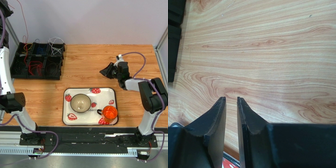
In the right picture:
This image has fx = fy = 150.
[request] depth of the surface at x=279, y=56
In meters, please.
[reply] Roughly 0.202 m.
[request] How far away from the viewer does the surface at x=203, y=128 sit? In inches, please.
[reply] It's 2.7 in away.
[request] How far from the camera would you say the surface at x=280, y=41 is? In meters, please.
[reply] The depth is 0.202 m.
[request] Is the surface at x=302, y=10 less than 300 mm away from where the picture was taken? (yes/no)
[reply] yes
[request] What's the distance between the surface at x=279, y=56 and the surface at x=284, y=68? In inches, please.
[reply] I get 0.7 in.
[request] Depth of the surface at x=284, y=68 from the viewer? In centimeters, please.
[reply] It's roughly 19.6 cm from the lens.
